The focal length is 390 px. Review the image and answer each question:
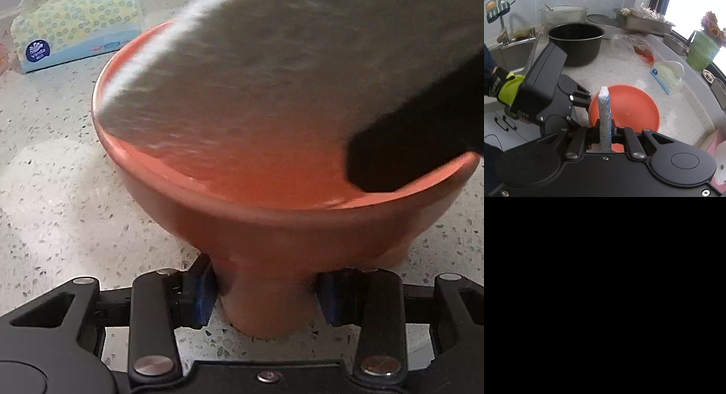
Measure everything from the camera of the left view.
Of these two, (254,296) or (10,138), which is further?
(10,138)

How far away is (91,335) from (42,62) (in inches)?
12.33

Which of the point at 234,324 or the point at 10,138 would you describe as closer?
the point at 234,324

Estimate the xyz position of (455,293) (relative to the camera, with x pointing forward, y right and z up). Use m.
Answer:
(0.079, 0.050, -0.024)

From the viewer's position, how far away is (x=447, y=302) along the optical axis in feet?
0.253

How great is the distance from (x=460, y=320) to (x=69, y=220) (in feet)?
0.602

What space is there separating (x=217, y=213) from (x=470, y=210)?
0.152 meters

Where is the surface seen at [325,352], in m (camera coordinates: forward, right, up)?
(0.138, 0.031, -0.060)

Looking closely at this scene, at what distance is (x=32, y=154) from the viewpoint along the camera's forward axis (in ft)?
0.756

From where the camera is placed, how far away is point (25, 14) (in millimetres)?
309

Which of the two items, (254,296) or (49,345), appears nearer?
(49,345)

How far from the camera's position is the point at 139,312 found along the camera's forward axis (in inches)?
3.28

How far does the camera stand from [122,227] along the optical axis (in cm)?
18.6

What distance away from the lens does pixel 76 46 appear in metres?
0.311

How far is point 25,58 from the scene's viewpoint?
30.3 cm

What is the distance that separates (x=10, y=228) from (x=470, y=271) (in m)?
0.237

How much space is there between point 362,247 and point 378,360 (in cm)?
3.7

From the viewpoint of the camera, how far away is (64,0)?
1.020 ft

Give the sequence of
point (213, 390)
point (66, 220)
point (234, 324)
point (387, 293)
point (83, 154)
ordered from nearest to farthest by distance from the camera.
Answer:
point (213, 390), point (387, 293), point (234, 324), point (66, 220), point (83, 154)

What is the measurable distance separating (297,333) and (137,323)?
0.083 m

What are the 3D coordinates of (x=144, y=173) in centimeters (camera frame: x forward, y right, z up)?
(9.8, -2.5, 0.6)

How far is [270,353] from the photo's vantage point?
14.0cm

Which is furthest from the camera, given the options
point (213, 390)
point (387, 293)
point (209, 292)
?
point (209, 292)
